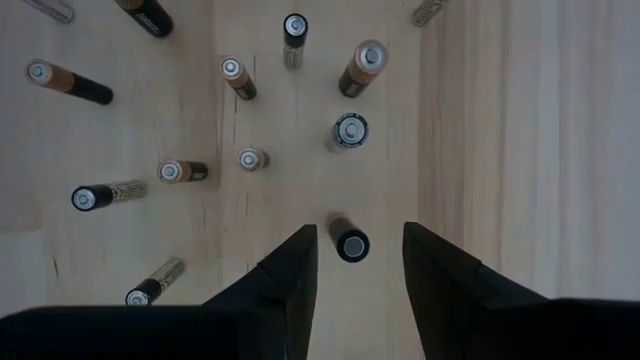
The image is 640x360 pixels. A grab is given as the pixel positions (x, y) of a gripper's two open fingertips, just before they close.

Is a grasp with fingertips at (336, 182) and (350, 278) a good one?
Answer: Yes

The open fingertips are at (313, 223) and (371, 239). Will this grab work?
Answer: Yes

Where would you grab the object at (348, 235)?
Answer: [[313, 253], [370, 209]]

